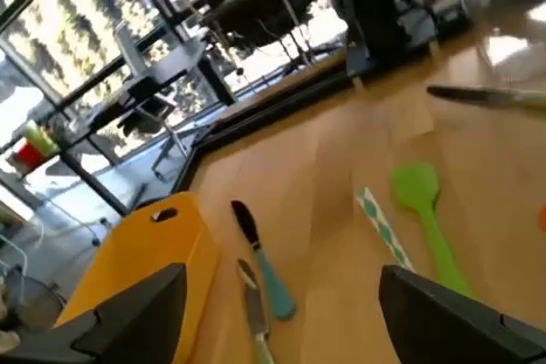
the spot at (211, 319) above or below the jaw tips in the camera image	below
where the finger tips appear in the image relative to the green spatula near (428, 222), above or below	below
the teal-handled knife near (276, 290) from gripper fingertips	0.262m
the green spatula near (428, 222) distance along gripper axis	0.201m
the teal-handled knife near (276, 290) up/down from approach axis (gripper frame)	down by 0.138m
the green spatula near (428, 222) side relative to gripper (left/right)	right
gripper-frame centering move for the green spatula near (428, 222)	right by 0.143m; down by 0.060m
